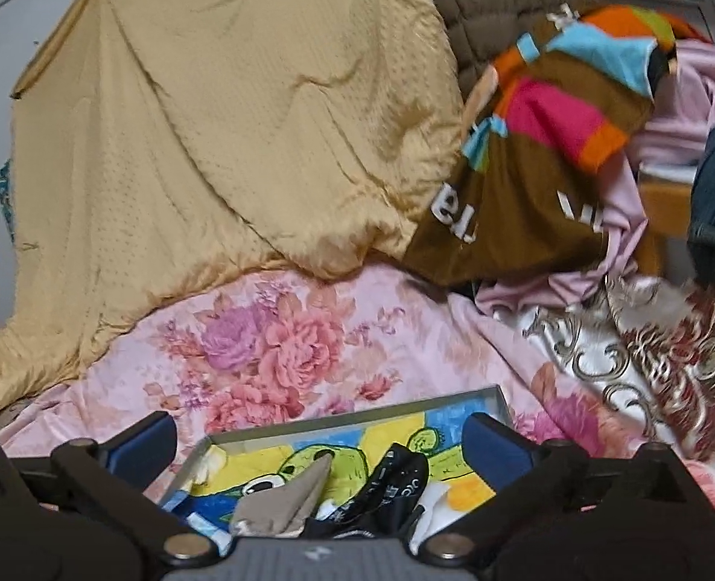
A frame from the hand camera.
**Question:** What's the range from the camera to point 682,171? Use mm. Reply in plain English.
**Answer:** Point 682,171 is at a depth of 403 mm.

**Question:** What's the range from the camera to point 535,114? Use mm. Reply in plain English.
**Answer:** Point 535,114 is at a depth of 509 mm.

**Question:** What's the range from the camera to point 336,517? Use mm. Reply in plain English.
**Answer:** Point 336,517 is at a depth of 265 mm.

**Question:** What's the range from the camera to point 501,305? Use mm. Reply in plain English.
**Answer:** Point 501,305 is at a depth of 579 mm.

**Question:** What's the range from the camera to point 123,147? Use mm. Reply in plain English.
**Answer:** Point 123,147 is at a depth of 900 mm.

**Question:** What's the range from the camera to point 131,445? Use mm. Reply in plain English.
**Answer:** Point 131,445 is at a depth of 94 mm.

